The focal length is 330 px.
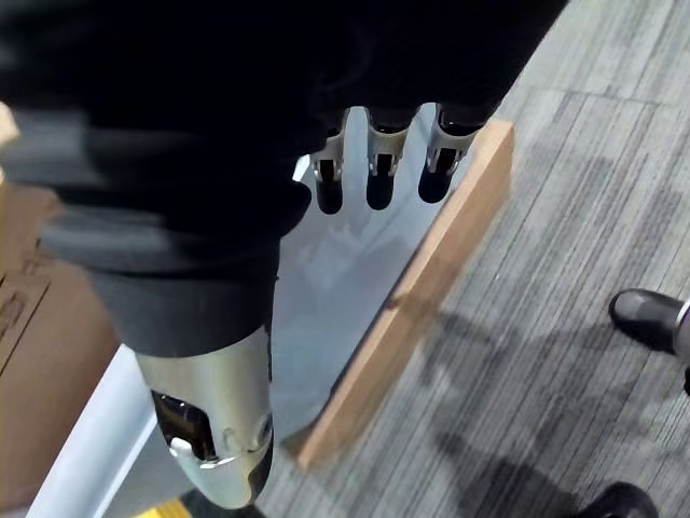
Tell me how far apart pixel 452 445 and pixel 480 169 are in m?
0.418

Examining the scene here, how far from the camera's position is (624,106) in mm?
525

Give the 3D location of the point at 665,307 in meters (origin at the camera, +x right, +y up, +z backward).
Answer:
(0.437, -0.048, -0.431)

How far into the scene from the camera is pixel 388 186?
6.24 inches

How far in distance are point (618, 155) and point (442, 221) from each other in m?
0.340

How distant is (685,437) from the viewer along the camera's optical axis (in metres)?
0.408

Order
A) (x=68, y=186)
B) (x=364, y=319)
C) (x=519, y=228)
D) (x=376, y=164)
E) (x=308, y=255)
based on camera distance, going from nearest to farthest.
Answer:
(x=68, y=186), (x=376, y=164), (x=308, y=255), (x=364, y=319), (x=519, y=228)

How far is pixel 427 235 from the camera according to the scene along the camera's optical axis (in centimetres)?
42.3

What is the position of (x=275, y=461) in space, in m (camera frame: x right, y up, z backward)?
(-0.120, -0.374, -0.647)

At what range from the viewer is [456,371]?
54.3cm

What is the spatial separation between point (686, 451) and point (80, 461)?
630 mm

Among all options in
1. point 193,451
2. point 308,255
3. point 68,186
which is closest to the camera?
point 68,186

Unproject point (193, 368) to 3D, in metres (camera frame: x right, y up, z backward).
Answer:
(-0.028, -0.019, -0.065)

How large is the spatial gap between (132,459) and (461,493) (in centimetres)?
53.1

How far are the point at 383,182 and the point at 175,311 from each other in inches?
4.70

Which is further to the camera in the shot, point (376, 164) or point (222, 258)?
point (376, 164)

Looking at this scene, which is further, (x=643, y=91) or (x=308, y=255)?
(x=643, y=91)

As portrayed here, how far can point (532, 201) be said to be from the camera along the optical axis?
1.813ft

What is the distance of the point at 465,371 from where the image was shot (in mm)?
537

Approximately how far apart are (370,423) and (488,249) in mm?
367

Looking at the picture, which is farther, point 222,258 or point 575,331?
point 575,331

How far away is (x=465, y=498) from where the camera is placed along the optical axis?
0.498 meters

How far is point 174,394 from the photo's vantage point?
0.225ft
